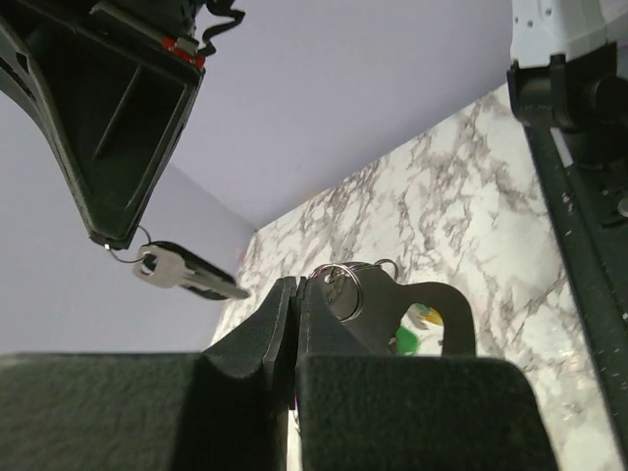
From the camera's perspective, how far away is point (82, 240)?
2.439ft

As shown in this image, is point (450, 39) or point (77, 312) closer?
point (450, 39)

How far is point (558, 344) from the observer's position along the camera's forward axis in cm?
34.9

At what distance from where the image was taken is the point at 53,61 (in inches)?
6.34

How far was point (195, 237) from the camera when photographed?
94.2 cm

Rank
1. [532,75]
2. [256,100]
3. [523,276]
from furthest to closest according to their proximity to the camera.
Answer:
[256,100] → [523,276] → [532,75]

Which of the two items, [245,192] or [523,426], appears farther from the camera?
[245,192]

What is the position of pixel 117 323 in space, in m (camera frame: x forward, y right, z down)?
(0.740, -0.388, 0.161)

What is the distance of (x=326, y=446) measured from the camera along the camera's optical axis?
3.0 cm

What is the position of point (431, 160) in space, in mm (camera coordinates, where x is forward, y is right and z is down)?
(667, 198, -139)

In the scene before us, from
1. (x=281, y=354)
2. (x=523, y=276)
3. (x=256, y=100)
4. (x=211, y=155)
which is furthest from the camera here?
(x=211, y=155)

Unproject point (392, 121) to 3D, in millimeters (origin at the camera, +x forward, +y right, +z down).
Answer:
(776, 153, -241)

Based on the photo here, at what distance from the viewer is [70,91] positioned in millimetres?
163

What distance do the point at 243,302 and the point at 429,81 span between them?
0.590m

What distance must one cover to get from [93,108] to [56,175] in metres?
0.718

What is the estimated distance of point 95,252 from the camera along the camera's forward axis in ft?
2.476

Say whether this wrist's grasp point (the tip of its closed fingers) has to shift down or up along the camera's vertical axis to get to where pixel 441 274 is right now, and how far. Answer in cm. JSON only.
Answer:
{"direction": "down", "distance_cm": 2.5}

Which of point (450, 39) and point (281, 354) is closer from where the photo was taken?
point (281, 354)

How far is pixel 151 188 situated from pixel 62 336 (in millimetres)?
649

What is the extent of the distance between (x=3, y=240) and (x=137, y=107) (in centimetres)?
65.7

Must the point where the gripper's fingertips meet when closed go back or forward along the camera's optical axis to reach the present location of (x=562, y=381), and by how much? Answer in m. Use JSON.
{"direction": "forward", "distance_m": 0.181}

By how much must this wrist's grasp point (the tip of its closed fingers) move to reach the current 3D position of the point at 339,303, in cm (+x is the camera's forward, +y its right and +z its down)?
(1.0, 1.6, 0.7)

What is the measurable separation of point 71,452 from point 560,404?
1.273 feet

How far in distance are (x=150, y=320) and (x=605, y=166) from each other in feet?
2.605

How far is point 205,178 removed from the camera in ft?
3.236

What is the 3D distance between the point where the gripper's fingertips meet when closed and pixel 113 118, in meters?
0.111

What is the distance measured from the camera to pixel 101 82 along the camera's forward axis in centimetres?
17.1
